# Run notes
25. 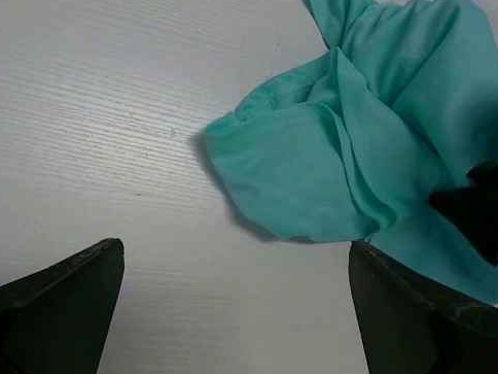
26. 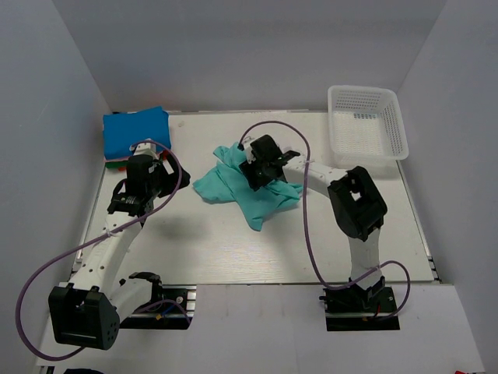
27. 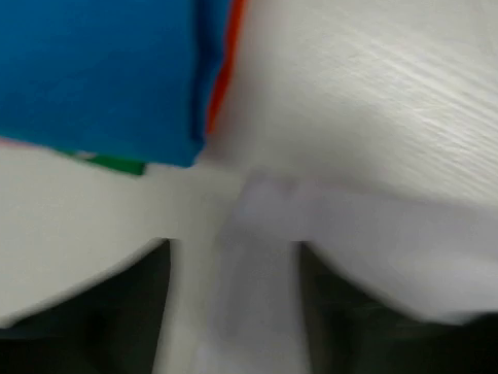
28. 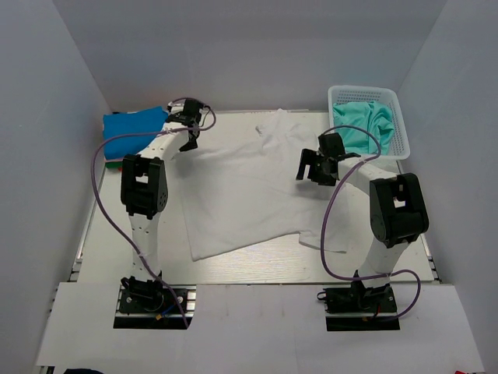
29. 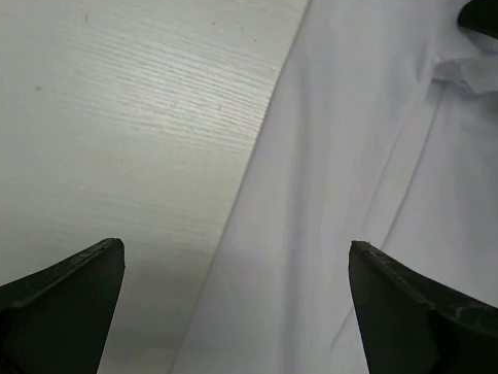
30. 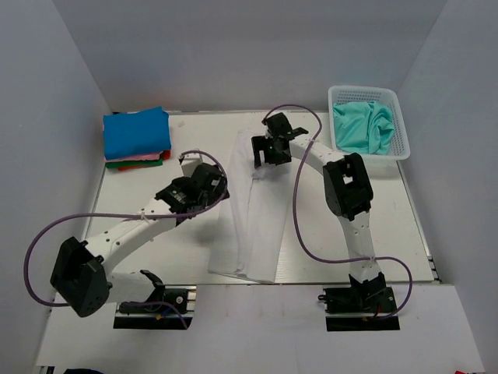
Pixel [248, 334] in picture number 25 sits 31.7 centimetres from the camera.
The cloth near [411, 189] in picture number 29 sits 30.2 centimetres from the camera.
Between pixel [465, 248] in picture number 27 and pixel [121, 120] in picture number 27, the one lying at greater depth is pixel [465, 248] in picture number 27.
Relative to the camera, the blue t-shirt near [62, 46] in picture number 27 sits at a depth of 11.4 centimetres.
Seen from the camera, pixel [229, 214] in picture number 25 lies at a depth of 31.6 centimetres.
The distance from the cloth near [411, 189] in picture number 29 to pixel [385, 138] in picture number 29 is 4.4 centimetres.
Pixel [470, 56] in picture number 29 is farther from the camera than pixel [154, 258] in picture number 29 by 4.2 centimetres.
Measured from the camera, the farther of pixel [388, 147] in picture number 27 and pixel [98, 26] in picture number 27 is pixel [388, 147] in picture number 27.
